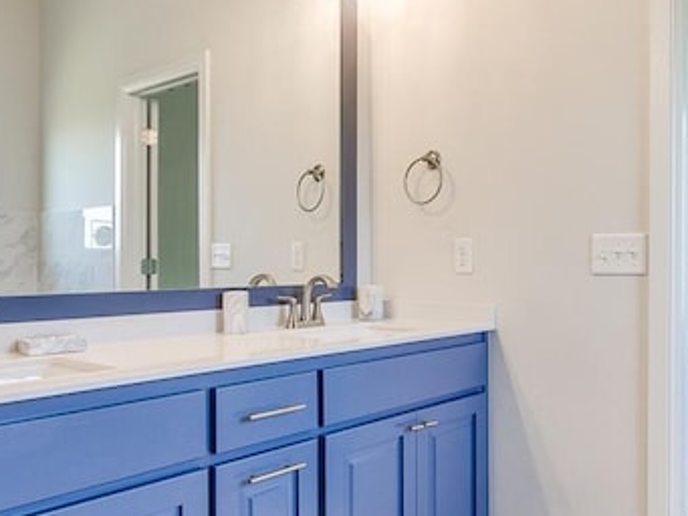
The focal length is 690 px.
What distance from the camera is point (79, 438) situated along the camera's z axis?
125cm

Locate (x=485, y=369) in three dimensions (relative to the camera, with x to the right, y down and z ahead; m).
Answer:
(0.45, 0.36, 2.16)

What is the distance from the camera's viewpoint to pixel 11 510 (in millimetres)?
1164

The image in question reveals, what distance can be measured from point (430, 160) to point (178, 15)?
0.91 m

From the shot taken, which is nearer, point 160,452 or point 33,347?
point 160,452

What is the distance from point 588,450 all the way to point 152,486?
124 centimetres

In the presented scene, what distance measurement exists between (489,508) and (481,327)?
1.94ft

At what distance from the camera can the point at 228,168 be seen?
7.32 ft

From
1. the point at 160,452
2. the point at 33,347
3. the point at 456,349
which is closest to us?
the point at 160,452

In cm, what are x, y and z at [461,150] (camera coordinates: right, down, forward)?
(39, -36, 225)

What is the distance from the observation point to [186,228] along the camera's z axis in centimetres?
209

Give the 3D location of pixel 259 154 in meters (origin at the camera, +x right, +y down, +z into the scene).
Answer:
(-0.28, -0.35, 2.33)

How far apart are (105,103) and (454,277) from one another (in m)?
1.18

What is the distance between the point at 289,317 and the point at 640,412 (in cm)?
111

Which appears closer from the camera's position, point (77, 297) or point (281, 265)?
point (77, 297)

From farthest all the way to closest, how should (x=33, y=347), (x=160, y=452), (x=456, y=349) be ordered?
(x=456, y=349) > (x=33, y=347) > (x=160, y=452)

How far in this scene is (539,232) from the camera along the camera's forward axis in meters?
2.05

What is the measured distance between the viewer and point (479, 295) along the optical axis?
7.25ft

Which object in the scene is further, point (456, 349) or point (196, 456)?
point (456, 349)

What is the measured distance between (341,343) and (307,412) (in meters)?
0.20

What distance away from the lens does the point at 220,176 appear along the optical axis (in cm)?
221

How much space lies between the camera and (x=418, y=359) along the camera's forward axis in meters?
1.91

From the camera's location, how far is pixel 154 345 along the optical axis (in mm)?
1843
